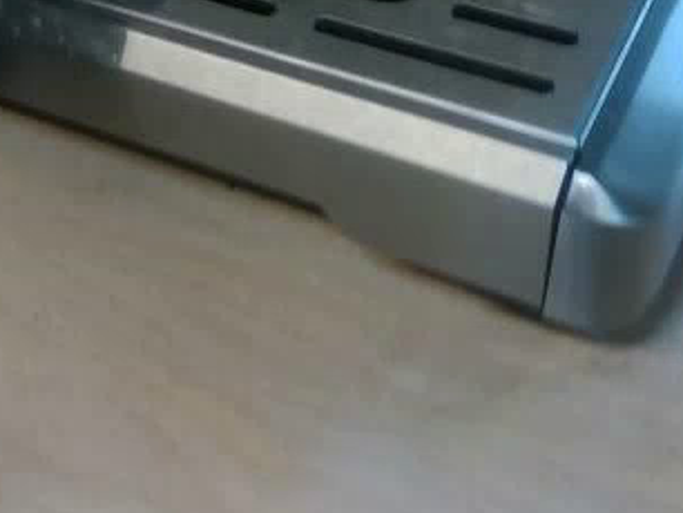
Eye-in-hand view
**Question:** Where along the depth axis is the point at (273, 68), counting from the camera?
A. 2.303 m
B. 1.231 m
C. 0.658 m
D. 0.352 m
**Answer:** D

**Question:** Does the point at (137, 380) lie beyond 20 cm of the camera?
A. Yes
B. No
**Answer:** A

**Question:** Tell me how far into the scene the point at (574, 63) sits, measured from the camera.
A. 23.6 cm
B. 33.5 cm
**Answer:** B

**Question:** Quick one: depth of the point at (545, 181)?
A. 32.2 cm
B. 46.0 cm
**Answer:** A

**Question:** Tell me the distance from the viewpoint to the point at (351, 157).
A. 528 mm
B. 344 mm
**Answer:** B

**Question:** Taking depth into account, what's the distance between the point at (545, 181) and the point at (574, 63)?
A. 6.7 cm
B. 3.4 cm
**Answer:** B

